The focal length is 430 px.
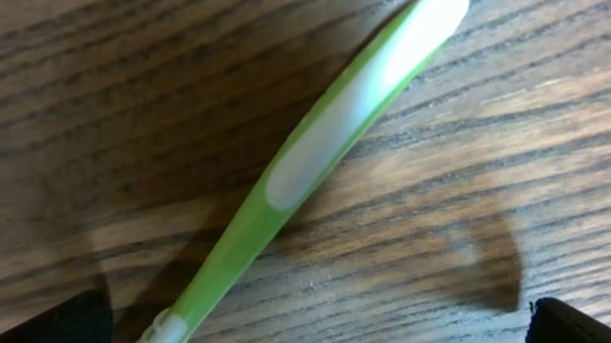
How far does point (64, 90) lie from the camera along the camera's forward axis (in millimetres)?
84

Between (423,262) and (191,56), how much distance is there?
0.218 feet

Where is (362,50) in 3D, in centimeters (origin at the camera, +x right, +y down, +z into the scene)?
(1.1, -2.3, 8.1)

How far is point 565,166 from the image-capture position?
0.296 feet

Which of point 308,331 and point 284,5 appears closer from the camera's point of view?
point 284,5

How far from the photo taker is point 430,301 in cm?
10.1

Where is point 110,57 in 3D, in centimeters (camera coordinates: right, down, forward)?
(-3.7, -2.1, 8.1)

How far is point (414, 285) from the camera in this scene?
10.0 centimetres

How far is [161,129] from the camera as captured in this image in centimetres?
8.6

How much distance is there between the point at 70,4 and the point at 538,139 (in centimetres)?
9.5

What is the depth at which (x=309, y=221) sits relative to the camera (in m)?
0.094

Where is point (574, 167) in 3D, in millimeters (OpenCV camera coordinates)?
(58, -1, 90)

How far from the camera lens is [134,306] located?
10.1 cm

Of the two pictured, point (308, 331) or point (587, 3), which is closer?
point (587, 3)

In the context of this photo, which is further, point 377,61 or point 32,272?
point 32,272

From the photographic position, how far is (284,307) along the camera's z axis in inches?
4.00

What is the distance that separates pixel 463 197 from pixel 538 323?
0.031m

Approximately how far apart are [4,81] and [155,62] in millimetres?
29

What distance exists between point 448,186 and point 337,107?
0.031 metres

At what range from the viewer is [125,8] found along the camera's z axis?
0.078 meters

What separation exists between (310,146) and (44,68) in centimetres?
5.2
